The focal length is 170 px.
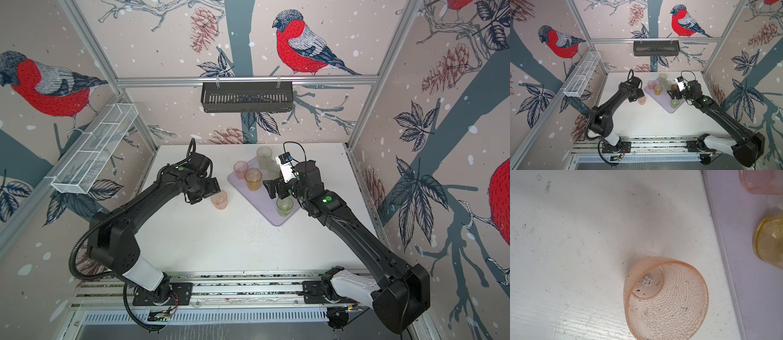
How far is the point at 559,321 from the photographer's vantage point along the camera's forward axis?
0.651 ft

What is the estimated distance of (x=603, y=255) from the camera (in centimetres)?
20.0

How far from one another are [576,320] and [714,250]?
0.633 ft

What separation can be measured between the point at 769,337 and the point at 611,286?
0.880 feet

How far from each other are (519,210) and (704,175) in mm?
203

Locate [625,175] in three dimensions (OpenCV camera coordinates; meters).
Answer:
(-0.024, -0.080, 0.195)

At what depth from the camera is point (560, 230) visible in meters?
0.186

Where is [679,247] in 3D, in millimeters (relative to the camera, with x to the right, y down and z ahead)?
(40, -8, 221)

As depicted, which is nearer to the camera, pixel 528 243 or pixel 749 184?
pixel 528 243

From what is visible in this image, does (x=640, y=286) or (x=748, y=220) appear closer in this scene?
(x=640, y=286)

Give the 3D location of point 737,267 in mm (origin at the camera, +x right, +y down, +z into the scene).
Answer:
(125, 17, 245)

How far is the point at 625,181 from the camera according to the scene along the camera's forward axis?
196 millimetres

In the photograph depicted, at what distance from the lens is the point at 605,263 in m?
0.202

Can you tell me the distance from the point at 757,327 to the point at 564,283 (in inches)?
11.30

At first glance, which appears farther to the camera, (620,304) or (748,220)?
(748,220)

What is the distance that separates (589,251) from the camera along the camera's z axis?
195 mm

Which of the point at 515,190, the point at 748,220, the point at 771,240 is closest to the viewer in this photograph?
the point at 515,190

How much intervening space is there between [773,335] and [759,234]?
0.165 metres

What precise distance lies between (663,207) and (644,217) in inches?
1.00

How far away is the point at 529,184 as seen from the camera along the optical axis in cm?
17.4

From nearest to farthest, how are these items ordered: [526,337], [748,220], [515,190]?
[515,190], [526,337], [748,220]

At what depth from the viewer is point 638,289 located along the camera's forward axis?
8.33 inches

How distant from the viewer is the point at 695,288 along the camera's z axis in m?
0.163
